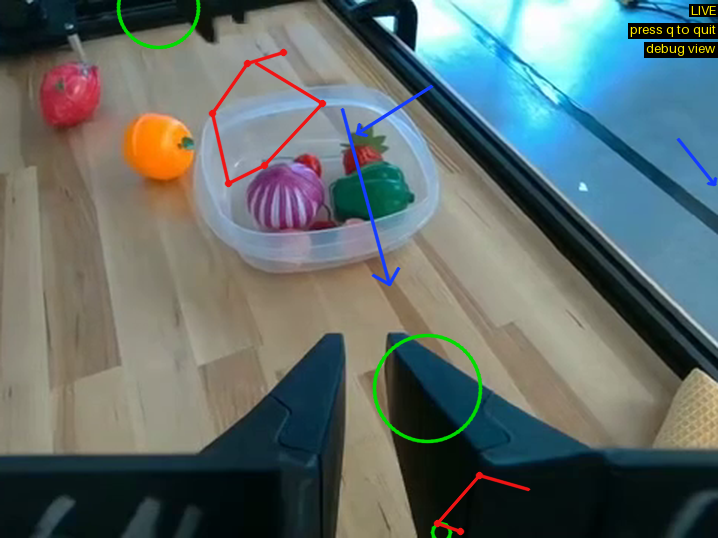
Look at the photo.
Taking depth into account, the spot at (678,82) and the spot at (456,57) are 0.990 metres apart.
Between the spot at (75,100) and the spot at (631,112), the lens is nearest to the spot at (75,100).
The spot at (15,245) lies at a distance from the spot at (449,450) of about 0.396 metres.
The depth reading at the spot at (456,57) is 2.387 metres.
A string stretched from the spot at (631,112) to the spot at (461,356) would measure 2.234 metres.
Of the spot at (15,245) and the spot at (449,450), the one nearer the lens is the spot at (449,450).
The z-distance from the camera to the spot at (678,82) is 2.291 metres.
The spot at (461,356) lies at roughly 0.315 metres from the camera.
